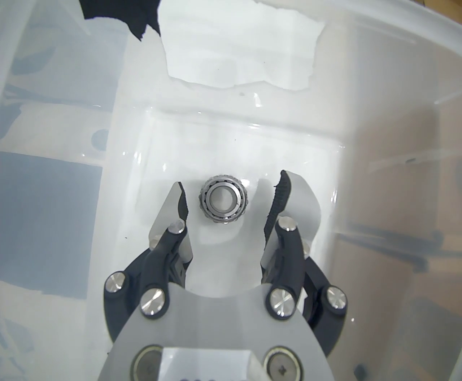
(1) To grasp the metal roller bearing at pixel (x=223, y=204), what opening width is needed in cm?
Solution: Approximately 3.5 cm.
